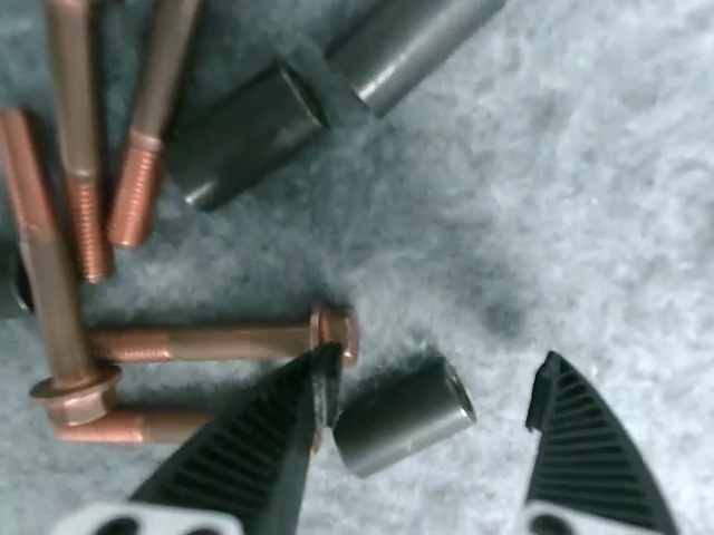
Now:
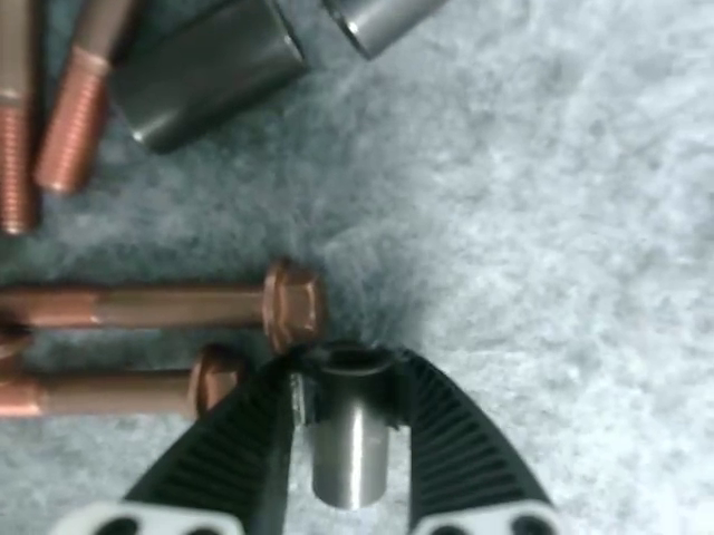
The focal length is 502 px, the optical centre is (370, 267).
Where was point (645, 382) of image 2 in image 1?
[654, 375]
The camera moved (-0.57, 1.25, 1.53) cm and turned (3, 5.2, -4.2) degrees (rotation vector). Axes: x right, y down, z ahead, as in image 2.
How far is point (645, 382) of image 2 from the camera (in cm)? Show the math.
In image 1: (654, 375)
Lens distortion: small
Without the rotation = (654, 375) rotated by (-3, -5.2, 4.2) degrees = (591, 416)
Parallax in x = 591 - 645 = -54 px
Pixels from centre = 591 - 370 = 221 px
Depth = (focal length * move right - pixels from centre * move ahead) / parallax = (502 * (-0.57) - 221 * 1.53) / (-54) = (-286.14 - 338.13) / (-54) = -624.27 / (-54) = 11.6 cm
